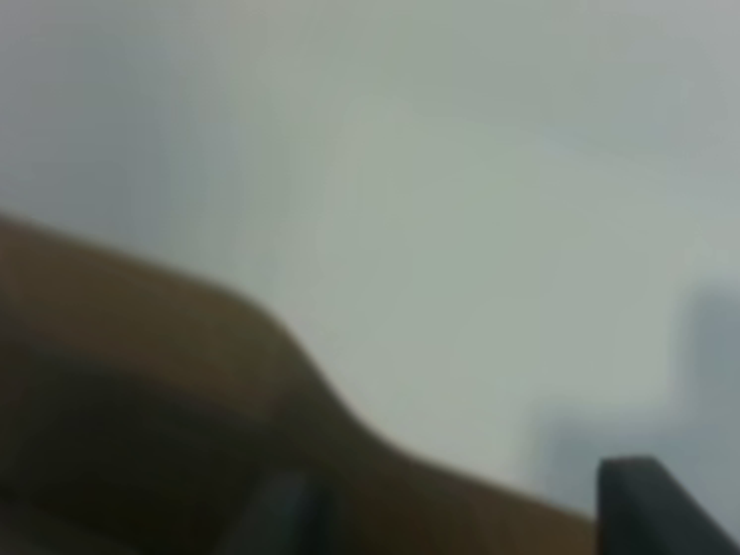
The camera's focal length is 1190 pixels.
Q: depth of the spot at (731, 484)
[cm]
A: 29.1 cm.
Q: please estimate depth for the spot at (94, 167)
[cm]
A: 32.9 cm.
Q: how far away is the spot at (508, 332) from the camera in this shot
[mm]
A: 304 mm.
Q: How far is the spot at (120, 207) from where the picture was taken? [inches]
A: 12.8 in.
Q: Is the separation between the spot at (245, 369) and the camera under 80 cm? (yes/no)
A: Yes.
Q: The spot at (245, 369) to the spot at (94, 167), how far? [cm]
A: 6.9 cm.
